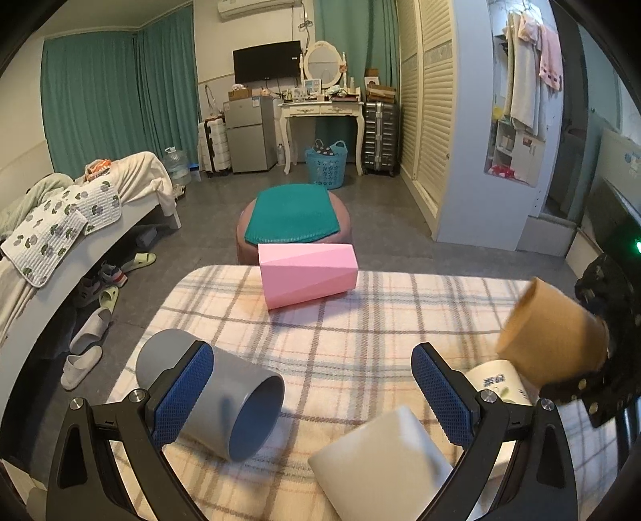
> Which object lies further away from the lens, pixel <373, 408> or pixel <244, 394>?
Pixel <373, 408>
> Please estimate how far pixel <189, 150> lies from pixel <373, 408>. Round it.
3.45 m
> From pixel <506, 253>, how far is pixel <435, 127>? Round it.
0.88 m
